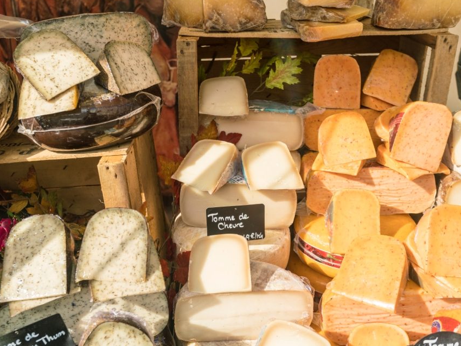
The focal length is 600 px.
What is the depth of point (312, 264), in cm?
110.4
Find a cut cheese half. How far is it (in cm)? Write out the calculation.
Position in the image: (236, 198)
Endpoints: (179, 202), (296, 205)
Size in the image = √((296 - 179)² + (205 - 202)²) = 117 px
True size ≈ 21.3 cm
Distance from the camera = focal length · true size / size in the image = 600 · 21.3 / 117 = 109.2 cm
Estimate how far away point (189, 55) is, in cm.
113.0
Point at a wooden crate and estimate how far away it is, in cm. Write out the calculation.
Position in the image: (290, 43)
Endpoints: (179, 71), (454, 51)
Size in the image = √((454 - 179)² + (71 - 51)²) = 276 px
True size ≈ 55.6 cm
Distance from the camera = focal length · true size / size in the image = 600 · 55.6 / 276 = 120.9 cm
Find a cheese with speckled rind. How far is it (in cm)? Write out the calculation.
Position in the image: (35, 259)
Endpoints: (23, 299), (48, 215)
Size in the image = √((48 - 23)² + (299 - 215)²) = 88 px
True size ≈ 13.0 cm
Distance from the camera = focal length · true size / size in the image = 600 · 13.0 / 88 = 88.6 cm
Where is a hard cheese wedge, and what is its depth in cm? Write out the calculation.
Position in the image: (244, 307)
Endpoints: (175, 324), (309, 291)
Size in the image = √((309 - 175)² + (324 - 291)²) = 138 px
True size ≈ 22.0 cm
Distance from the camera = focal length · true size / size in the image = 600 · 22.0 / 138 = 95.7 cm
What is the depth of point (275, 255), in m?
1.070
